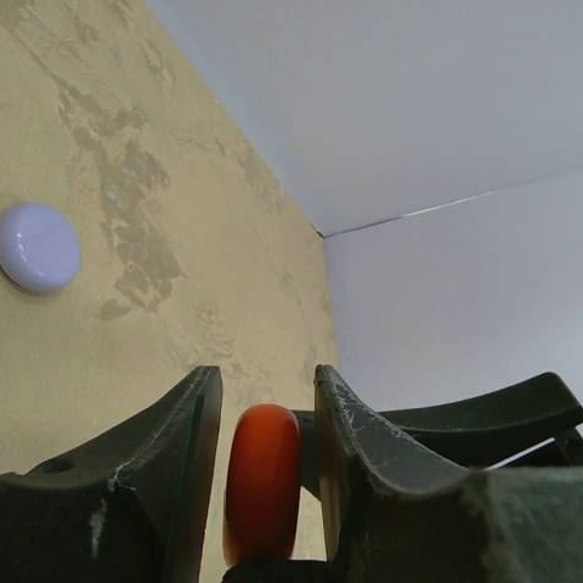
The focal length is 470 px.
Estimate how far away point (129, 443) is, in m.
0.085
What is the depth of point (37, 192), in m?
0.282
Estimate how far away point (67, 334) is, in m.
0.281
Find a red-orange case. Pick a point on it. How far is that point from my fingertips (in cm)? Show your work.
Where the fingertips would meet: at (264, 375), depth ≈ 14.8 cm
Red-orange case: at (262, 480), depth ≈ 12.6 cm
Forward = object depth - fingertip depth = 12.6 - 14.8 = -2.2 cm
Right of the fingertips ≈ 0.1 cm
Down from the fingertips ≈ 2.5 cm
Total distance = √(forward² + right² + down²) = √((-2.2)² + 0.1² + 2.5²) = 3.3 cm
